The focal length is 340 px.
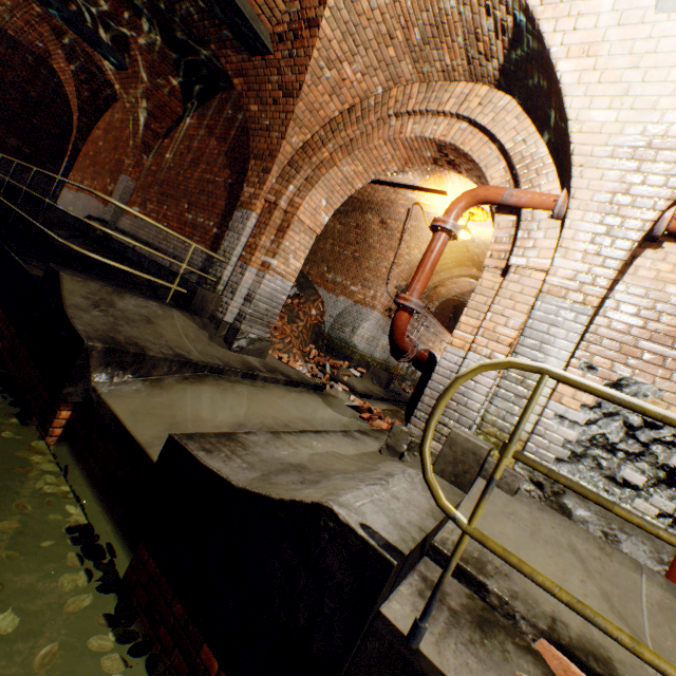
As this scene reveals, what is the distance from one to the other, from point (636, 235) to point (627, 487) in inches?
86.1

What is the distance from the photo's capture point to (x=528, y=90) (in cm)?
378

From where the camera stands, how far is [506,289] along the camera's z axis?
11.8 ft

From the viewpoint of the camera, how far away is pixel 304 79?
484cm

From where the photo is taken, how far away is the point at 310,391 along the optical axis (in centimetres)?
640

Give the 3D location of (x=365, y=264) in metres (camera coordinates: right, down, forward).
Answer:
(0.87, -2.29, 10.56)

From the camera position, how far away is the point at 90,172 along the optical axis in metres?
10.3

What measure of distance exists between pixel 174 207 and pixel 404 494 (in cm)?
767

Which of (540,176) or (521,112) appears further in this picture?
(521,112)

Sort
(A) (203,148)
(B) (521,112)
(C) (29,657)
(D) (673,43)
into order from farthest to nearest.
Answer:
(A) (203,148) → (B) (521,112) → (C) (29,657) → (D) (673,43)

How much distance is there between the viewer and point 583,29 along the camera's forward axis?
2.86 m

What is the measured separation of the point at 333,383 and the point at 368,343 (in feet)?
10.8

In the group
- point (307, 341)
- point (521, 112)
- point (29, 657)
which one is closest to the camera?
point (29, 657)

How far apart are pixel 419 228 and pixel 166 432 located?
7803 mm

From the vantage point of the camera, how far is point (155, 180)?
8164mm

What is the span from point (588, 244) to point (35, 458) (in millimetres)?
5501

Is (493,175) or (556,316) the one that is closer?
(556,316)

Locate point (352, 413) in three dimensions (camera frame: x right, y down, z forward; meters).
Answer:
(0.26, 1.40, 6.25)

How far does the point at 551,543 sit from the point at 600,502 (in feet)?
6.14

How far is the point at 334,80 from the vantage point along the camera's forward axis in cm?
493

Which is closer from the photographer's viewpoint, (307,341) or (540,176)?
(540,176)

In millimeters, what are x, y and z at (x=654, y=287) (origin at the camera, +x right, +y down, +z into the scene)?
(2870, -455, 3066)

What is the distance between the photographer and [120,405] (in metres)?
3.24
